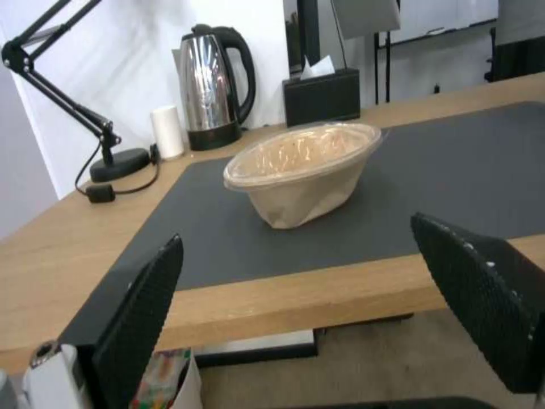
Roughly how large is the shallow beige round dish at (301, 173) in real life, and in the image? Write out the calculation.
Real size ≈ 16.7 cm
Endpoints: (249, 197), (381, 137)
Size in the image = √((381 - 249)² + (197 - 137)²) = 145 px
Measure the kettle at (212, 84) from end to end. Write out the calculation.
Real size ≈ 19.5 cm
Endpoints: (181, 90), (254, 78)
Size in the image = √((254 - 181)² + (90 - 78)²) = 74 px
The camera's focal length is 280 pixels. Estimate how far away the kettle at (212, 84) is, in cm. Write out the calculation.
Depth = focal length · real size / size in the image = 280 · 19.5 / 74 = 73.8 cm
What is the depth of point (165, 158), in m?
0.719
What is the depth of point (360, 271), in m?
0.256
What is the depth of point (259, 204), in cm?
31.9
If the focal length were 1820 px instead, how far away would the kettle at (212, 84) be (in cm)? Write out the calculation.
Depth = focal length · real size / size in the image = 1820 · 19.5 / 74 = 479.6 cm
